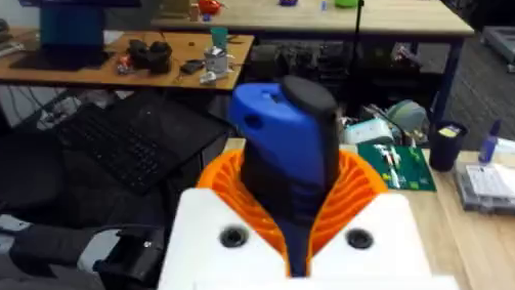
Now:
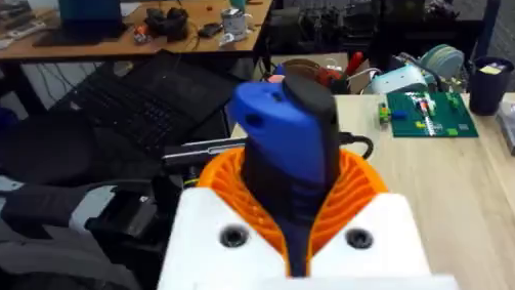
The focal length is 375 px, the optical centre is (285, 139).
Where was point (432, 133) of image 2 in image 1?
[396, 185]
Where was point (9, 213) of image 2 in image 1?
[18, 252]
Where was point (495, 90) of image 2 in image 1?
[451, 150]
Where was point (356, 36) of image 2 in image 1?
[328, 77]
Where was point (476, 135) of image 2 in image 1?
[434, 190]
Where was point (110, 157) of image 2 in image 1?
[75, 181]
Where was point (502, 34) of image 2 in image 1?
[460, 84]
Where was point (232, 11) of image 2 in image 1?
[215, 51]
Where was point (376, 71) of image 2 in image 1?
[347, 120]
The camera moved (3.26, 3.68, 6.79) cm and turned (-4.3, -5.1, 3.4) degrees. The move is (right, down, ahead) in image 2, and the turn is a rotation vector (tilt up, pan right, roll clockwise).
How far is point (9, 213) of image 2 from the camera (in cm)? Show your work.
Same point in image 1: (18, 252)
Lens distortion: small
Without the rotation = (18, 252) rotated by (4.3, 5.1, -3.4) degrees = (76, 230)
Parallax in x = 76 - 9 = 67 px
Pixels from centre = 76 - 285 = -209 px
Depth = (focal length × move right - pixels from centre × move ahead) / parallax = (375 × 3.26 - (-209) × 6.79) / 67 = (1222.5 - (-1419.11)) / 67 = 2641.61 / 67 = 39.4 cm
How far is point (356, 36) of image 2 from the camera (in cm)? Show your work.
Same point in image 1: (328, 77)
Lens distortion: small
Without the rotation = (328, 77) rotated by (4.3, 5.1, -3.4) degrees = (358, 43)
Parallax in y = 43 - 36 = 7 px, too small to triangulate
Depth by eye ≈ 284.0 cm
